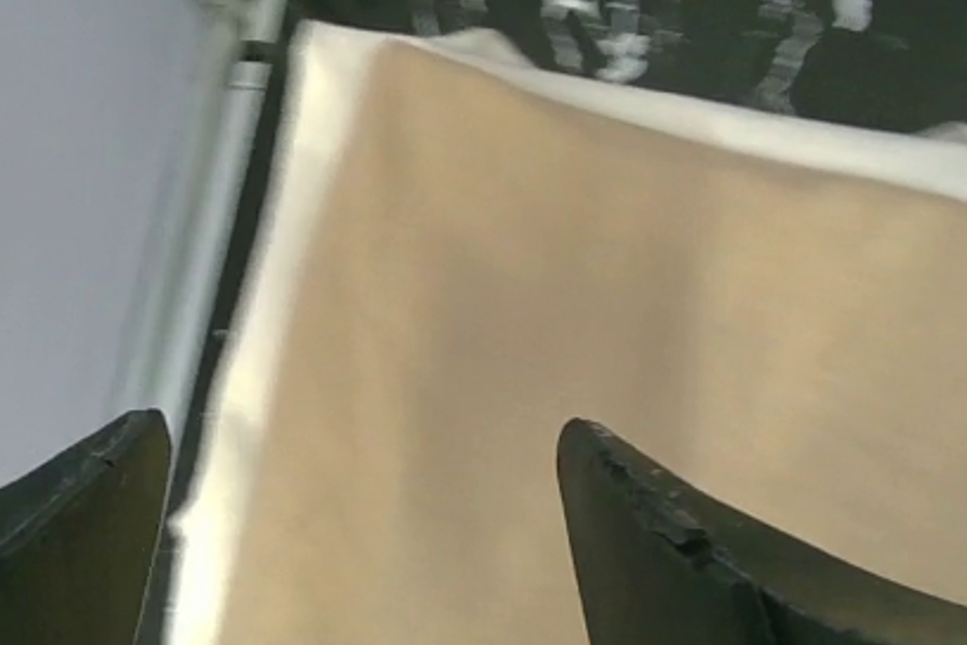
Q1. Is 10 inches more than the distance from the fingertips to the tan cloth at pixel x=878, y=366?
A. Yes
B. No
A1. A.

